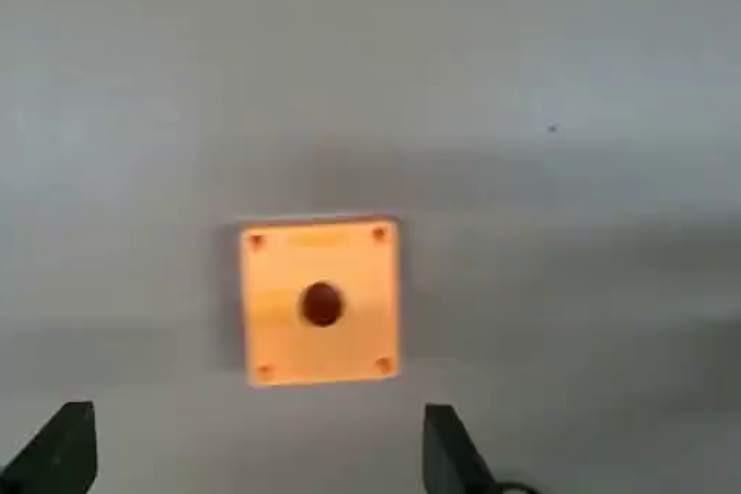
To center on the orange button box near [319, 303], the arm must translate right.
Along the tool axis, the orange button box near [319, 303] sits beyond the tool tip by 111 mm.
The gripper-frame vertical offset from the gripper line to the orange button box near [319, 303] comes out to 3 mm up.
